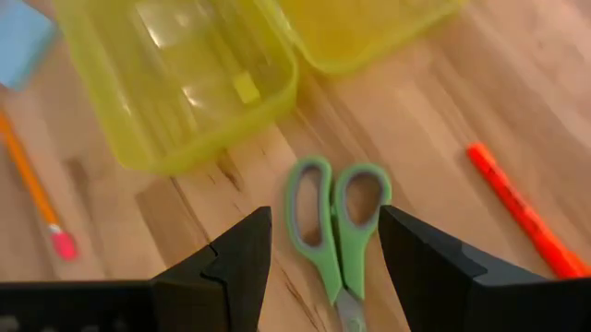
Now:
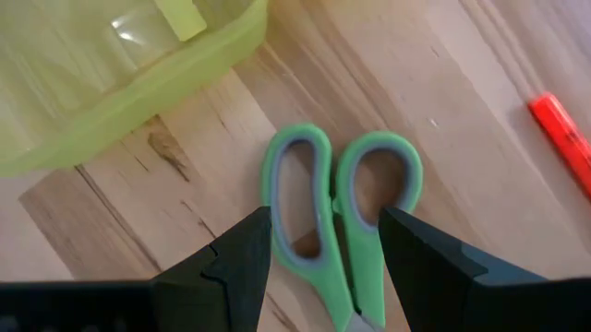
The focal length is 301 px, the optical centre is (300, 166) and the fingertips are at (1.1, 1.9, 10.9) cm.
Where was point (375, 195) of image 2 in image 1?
[362, 207]
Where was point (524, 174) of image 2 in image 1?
[465, 195]
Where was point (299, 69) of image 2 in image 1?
[315, 124]
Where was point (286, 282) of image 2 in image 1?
[297, 262]
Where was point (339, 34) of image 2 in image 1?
[341, 103]
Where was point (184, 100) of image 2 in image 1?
[242, 139]
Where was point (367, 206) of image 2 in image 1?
[356, 213]
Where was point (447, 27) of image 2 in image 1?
[411, 99]
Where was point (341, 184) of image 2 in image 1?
[336, 195]
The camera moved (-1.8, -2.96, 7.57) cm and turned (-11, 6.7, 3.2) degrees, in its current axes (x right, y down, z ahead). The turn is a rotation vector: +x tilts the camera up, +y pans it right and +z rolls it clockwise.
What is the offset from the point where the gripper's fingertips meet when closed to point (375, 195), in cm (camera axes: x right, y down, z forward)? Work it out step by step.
In image 1: (362, 207)
Lens distortion: small
With the camera's turn undone = (362, 207) rotated by (11, -6.7, -3.2) degrees = (326, 146)
Shift in x = 326 − 375 = -49 px
Pixels from centre = 326 − 300 = 26 px
Depth = (focal length × move right − pixels from centre × move ahead) ÷ shift = (301 × (-1.8) − 26 × 7.57) ÷ (-49) = (-541.8 − 196.82) ÷ (-49) = -738.62 ÷ (-49) = 15.1 cm
Right of the camera = (x − centre x) × depth ÷ focal length = (375 − 300) × 15.1 ÷ 301 = 3.8 cm
Down from the camera = (y − centre y) × depth ÷ focal length = (195 − 166) × 15.1 ÷ 301 = 1.5 cm
Offset = (right, down, depth) − fingertips = (3.8, 1.5, 15.1) − (1.1, 1.9, 10.9) = (2.7, -0.4, 4.2) cm
Would closing now pinch that exact spot? no
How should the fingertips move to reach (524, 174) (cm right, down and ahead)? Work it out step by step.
In image 1: (465, 195)
Lens distortion: small
With the camera's turn undone = (465, 195) rotated by (11, -6.7, -3.2) degrees = (422, 129)
Shift in x = 422 − 524 = -102 px
Pixels from centre = 422 − 300 = 122 px
Depth = (focal length × move right − pixels from centre × move ahead) ÷ shift = (301 × (-1.8) − 122 × 7.57) ÷ (-102) = (-541.8 − 923.54) ÷ (-102) = -1465.34 ÷ (-102) = 14.4 cm
Right of the camera ≈ 10.9 cm
Down from the camera ≈ 0.4 cm
Offset = (right, down, depth) − fingertips = (10.9, 0.4, 14.4) − (1.1, 1.9, 10.9) = (9.8, -1.5, 3.5) cm
Would closing now pinch that exact spot? no
